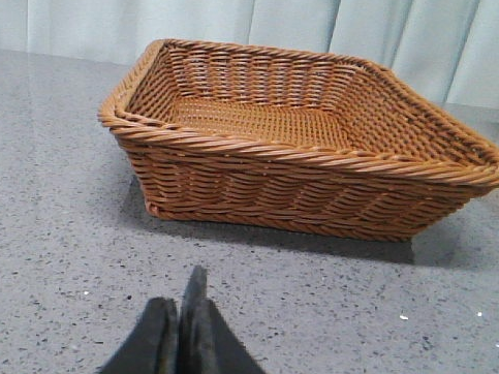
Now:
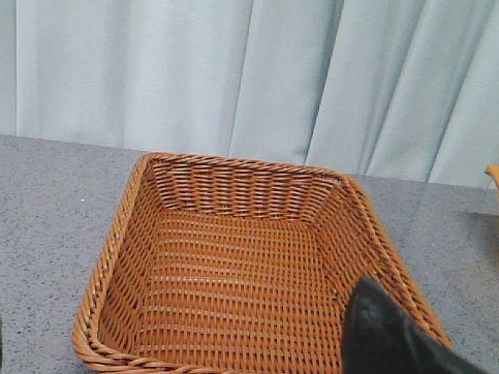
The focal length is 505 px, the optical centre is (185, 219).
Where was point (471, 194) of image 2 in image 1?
[490, 112]
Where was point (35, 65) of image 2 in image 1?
out of view
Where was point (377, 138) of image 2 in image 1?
[394, 55]
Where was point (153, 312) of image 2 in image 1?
hidden
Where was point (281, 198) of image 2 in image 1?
[301, 87]
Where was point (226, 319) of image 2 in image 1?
hidden
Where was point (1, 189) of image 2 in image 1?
[13, 81]
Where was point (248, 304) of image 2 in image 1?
hidden
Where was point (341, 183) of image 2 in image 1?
[364, 66]
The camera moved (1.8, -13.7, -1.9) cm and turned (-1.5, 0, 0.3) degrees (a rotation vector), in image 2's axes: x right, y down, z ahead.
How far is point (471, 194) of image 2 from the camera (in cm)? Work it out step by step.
Same point in image 1: (490, 112)
Lens distortion: small
Corrected for the turn = (490, 112) rotated by (1.5, 0, -0.3) degrees = (491, 96)
Disparity in y = 96 - 194 = -98 px
Pixels from centre = 96 - 219 = -123 px
Depth = (focal length * move down - pixels from centre * move ahead) / disparity = (505 * (-13.7) - (-123) * (-1.9)) / (-98) = (-6918.5 - 233.7) / (-98) = -7152.2 / (-98) = 73.0 cm
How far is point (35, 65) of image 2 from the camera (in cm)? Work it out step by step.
Same point in image 1: out of view, so can't triangulate
Depth by eye ≈ 69.4 cm
